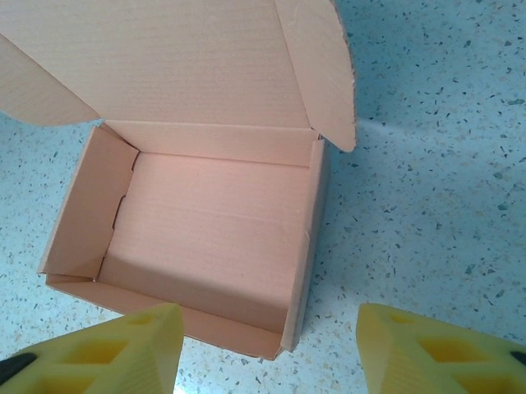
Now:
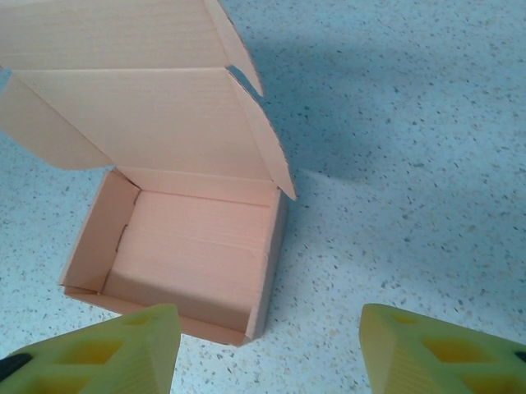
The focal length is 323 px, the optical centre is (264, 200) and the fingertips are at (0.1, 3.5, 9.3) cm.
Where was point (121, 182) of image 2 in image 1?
[112, 142]
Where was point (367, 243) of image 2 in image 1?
[443, 213]
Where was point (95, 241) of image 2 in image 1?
[84, 217]
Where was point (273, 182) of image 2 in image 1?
[313, 131]
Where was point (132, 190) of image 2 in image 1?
[129, 151]
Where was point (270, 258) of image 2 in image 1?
[311, 236]
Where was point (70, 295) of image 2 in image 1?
[53, 285]
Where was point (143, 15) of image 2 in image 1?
out of view
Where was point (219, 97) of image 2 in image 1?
out of view
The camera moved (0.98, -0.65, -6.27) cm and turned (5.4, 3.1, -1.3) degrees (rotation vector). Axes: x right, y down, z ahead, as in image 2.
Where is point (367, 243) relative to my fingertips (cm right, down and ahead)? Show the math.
In image 1: (443, 213)
Lens distortion: small
Without the rotation = (443, 213) rotated by (-5.4, -3.1, 1.3) degrees = (422, 247)
Disparity in x = 422 - 367 = 55 px
Pixels from centre = 422 - 264 = 158 px
Depth = (focal length × move right - pixels from centre × move ahead) / disparity = (323 × 0.98 - 158 × (-6.27)) / 55 = (316.54 - (-990.66)) / 55 = 1307.2 / 55 = 23.8 cm
Right of the camera = (x - centre x) × depth / focal length = (367 - 264) × 23.8 / 323 = 7.6 cm
Down from the camera = (y - centre y) × depth / focal length = (243 - 200) × 23.8 / 323 = 3.2 cm
From the fingertips = (right, down, depth) - fingertips = (7.6, 3.2, 23.8) - (0.1, 3.5, 9.3) = (7.5, -0.3, 14.5) cm
Between the fingers? no
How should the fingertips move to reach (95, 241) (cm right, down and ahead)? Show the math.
In image 1: (84, 217)
Lens distortion: small
Without the rotation = (84, 217) rotated by (-5.4, -3.1, 1.3) degrees = (58, 244)
Disparity in x = 58 - 95 = -37 px
Pixels from centre = 58 - 264 = -206 px
Depth = (focal length × move right - pixels from centre × move ahead) / disparity = (323 × 0.98 - (-206) × (-6.27)) / (-37) = (316.54 - 1291.62) / (-37) = -975.08 / (-37) = 26.4 cm
Right of the camera ≈ -14.0 cm
Down from the camera ≈ 3.4 cm
From the fingertips = (right, down, depth) - fingertips = (-14.0, 3.4, 26.4) - (0.1, 3.5, 9.3) = (-14.1, -0.1, 17.1) cm
Between the fingers? no
